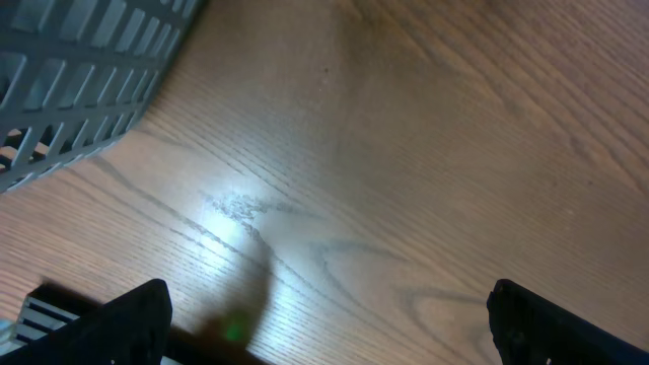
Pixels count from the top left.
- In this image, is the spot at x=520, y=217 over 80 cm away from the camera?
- No
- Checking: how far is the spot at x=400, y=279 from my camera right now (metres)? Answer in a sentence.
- The distance between the lens and the spot at x=400, y=279 is 0.358 m.
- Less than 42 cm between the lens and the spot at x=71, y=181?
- Yes
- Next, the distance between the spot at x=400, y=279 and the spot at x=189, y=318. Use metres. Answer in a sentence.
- The distance from the spot at x=400, y=279 to the spot at x=189, y=318 is 0.236 m.
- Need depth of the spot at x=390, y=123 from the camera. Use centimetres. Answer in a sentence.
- The distance from the camera to the spot at x=390, y=123 is 31.9 cm.
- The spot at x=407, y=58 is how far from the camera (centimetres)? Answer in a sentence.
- Looking through the camera, the spot at x=407, y=58 is about 30.6 cm away.
